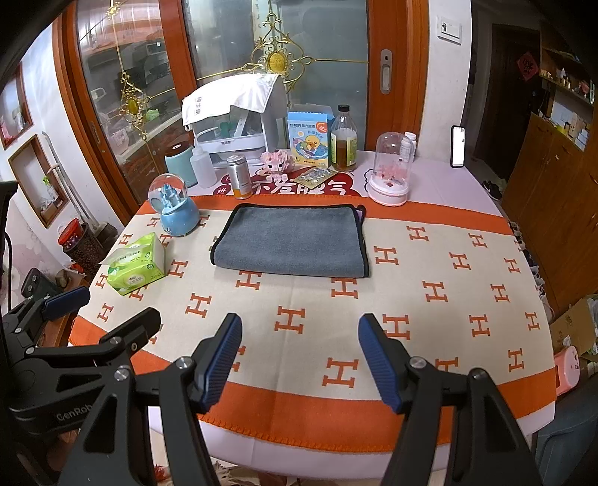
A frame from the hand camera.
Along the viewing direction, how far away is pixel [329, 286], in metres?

0.394 metres

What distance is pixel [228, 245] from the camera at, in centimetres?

44.2 centimetres

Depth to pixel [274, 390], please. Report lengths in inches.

11.4 inches

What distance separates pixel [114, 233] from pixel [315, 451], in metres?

1.791 metres

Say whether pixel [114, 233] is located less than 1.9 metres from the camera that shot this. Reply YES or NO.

YES

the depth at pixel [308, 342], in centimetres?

33.4 centimetres

